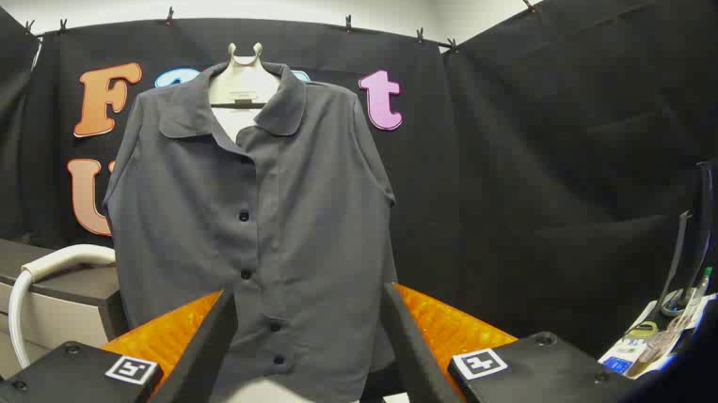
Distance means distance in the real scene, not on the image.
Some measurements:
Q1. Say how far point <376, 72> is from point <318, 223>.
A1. roughly 41.4 inches

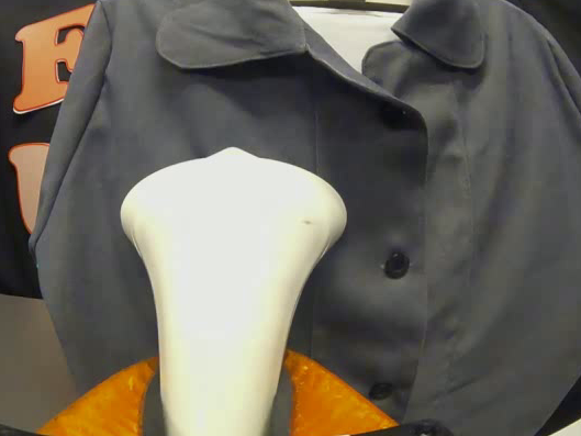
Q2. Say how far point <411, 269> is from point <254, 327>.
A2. roughly 4.8 inches

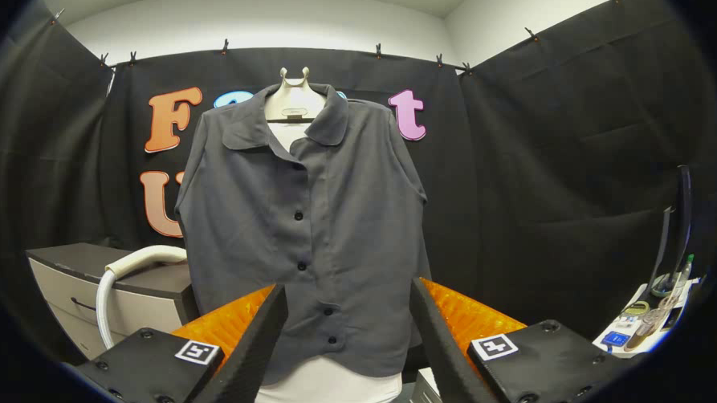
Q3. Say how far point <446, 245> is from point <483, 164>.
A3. roughly 20.2 inches

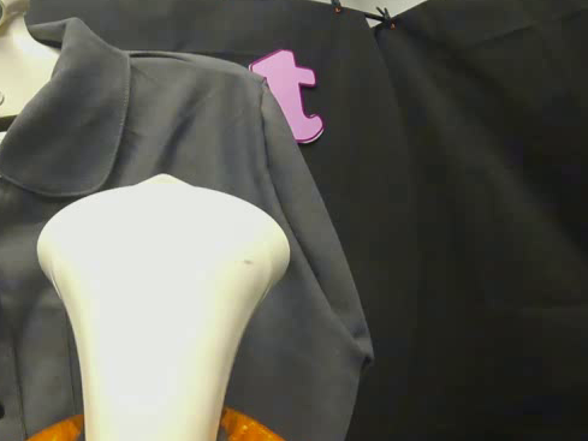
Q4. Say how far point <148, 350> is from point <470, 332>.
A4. roughly 40.6 inches

